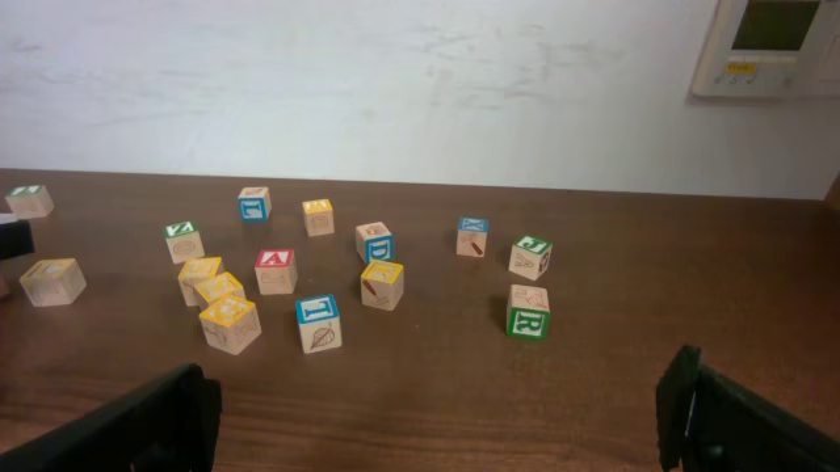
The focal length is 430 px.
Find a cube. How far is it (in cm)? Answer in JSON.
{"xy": [319, 321], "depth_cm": 32.1}
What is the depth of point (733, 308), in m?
0.391
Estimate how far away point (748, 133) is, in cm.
56.3
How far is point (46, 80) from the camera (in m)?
0.574
